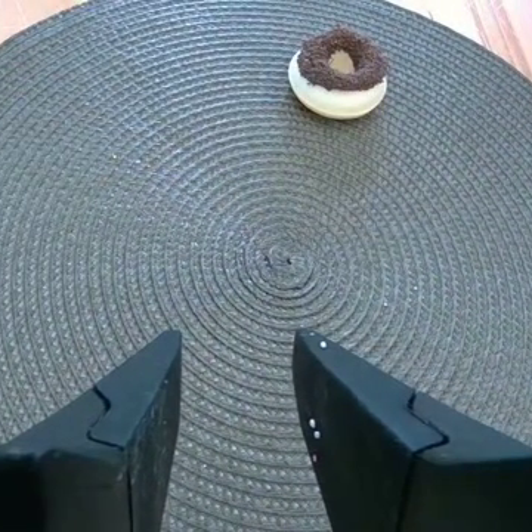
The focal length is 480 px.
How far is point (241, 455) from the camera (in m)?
0.182
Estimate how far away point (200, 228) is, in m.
0.217
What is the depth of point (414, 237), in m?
0.223
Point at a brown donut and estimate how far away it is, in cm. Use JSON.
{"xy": [342, 39], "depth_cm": 24.0}
